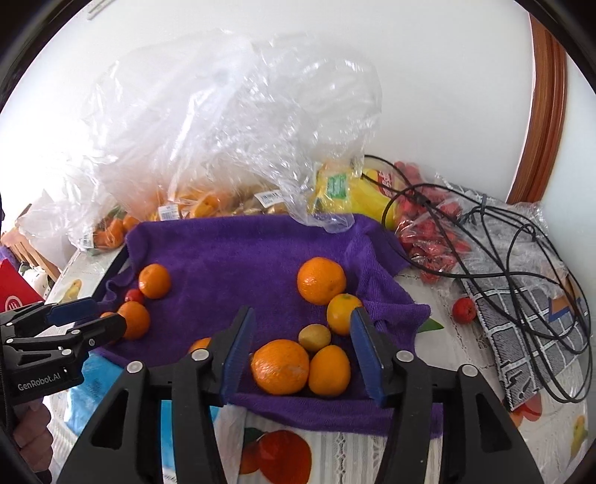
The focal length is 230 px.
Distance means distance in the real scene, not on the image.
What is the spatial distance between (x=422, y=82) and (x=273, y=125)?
275mm

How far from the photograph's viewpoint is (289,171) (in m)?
0.17

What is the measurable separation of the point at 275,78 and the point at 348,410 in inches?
9.65

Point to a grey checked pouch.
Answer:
[509,349]

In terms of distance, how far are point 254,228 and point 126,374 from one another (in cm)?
23.4

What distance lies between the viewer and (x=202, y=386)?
0.202 ft

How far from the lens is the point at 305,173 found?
0.16m

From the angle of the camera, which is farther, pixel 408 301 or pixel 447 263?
pixel 447 263

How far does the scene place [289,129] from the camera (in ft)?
0.47

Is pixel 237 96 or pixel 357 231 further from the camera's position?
pixel 357 231

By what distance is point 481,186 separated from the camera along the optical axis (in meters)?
0.34

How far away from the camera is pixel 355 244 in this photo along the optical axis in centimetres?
22.8

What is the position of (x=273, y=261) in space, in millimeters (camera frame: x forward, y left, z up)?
(261, 33, -9)

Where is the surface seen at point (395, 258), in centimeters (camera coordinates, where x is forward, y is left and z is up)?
(22.7, -9.7, -0.5)

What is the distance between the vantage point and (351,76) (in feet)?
0.43

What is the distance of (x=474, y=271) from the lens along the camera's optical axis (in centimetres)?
19.0

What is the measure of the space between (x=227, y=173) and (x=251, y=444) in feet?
0.91

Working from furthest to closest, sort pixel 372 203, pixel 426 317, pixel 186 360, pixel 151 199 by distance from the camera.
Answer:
pixel 151 199 → pixel 372 203 → pixel 426 317 → pixel 186 360
